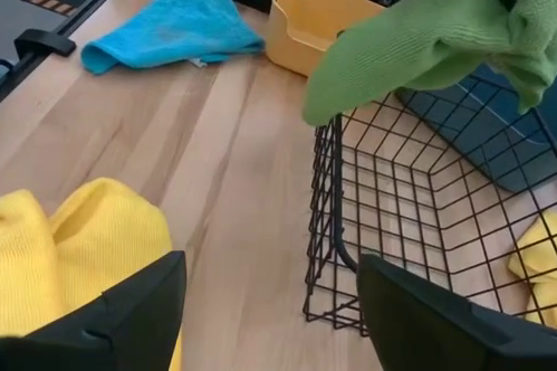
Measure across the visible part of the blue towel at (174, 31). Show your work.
Actual span ≈ 19.6 cm
Edge pixels: (99, 39), (245, 25)
Span in pixels = √((245 - 99)² + (39 - 25)²) = 147 px
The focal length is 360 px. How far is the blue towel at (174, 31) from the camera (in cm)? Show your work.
Depth = focal length · actual span / span in pixels = 360 · 19.6 / 147 = 48.0 cm
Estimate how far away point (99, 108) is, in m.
0.376
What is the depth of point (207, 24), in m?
0.471
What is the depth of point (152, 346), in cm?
7.5
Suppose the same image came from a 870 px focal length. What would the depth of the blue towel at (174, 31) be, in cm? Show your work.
Depth = focal length · actual span / span in pixels = 870 · 19.6 / 147 = 116.0 cm
